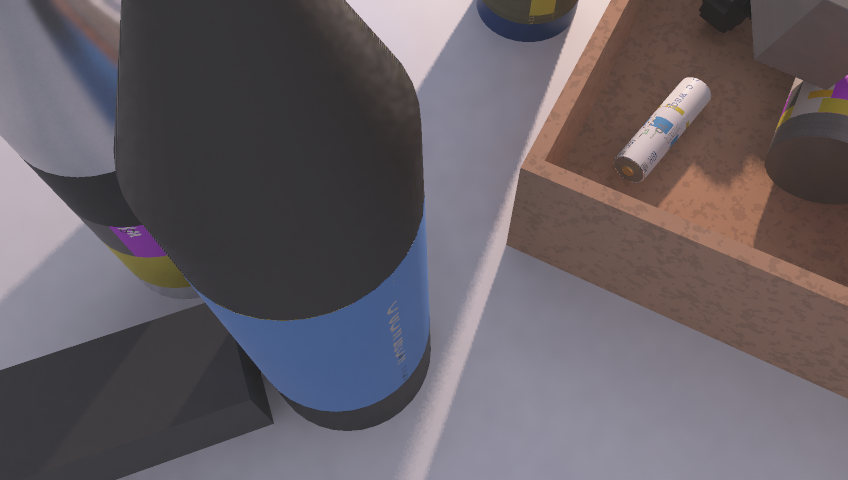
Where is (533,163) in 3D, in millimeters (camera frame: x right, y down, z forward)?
(46, -32, 304)

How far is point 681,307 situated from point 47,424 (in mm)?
276

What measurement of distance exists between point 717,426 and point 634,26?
23.1cm

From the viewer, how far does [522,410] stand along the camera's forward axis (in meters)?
0.335

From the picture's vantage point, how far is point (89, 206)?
0.276m

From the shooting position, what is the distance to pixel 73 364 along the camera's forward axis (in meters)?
0.301

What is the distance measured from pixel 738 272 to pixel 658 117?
11.7 centimetres

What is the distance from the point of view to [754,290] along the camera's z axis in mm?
296

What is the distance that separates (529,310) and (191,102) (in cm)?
24.5

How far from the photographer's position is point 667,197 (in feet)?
1.239

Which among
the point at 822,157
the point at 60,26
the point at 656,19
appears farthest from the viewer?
the point at 656,19

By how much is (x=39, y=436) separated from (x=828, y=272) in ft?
1.186

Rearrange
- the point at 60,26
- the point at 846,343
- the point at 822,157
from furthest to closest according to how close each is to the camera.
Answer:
1. the point at 822,157
2. the point at 846,343
3. the point at 60,26

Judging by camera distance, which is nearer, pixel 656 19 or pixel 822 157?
pixel 822 157

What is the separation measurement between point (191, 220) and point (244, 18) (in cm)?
5.0

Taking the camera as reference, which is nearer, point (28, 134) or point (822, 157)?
point (28, 134)

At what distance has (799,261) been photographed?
14.19 inches

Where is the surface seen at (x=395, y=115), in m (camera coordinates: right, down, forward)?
(-0.007, -0.029, 0.167)

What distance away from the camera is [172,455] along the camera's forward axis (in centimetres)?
32.3

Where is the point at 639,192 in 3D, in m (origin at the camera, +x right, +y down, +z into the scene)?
(0.112, -0.025, 0.379)

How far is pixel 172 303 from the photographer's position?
1.185 feet

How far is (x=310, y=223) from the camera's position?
6.29 inches

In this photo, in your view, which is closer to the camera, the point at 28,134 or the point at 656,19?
the point at 28,134
